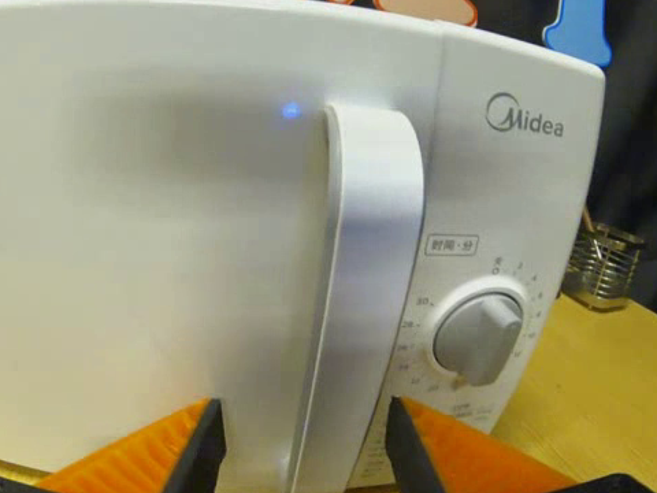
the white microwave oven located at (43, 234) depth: 111 mm.
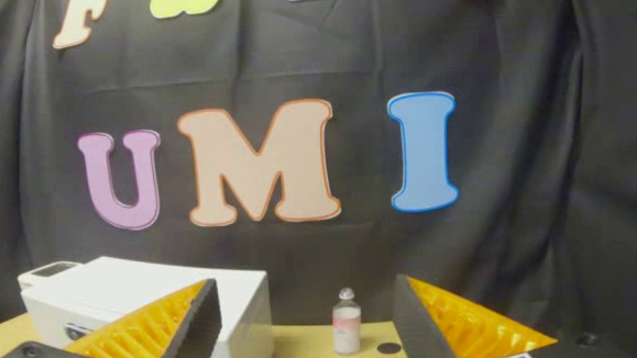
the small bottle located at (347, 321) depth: 741 mm.
